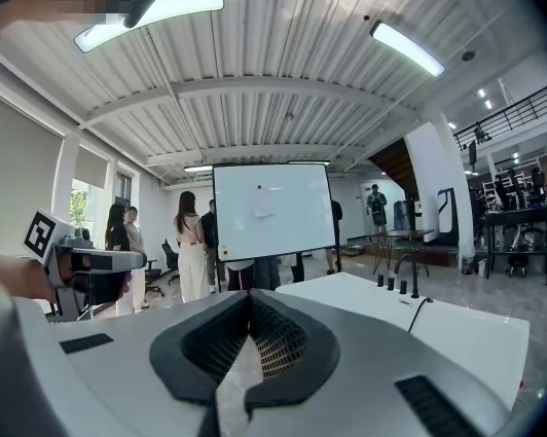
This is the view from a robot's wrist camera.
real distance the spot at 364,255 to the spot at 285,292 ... 3.86 m
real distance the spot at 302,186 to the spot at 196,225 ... 1.32 m
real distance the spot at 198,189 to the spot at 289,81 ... 3.65 m
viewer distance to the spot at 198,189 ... 4.16 m
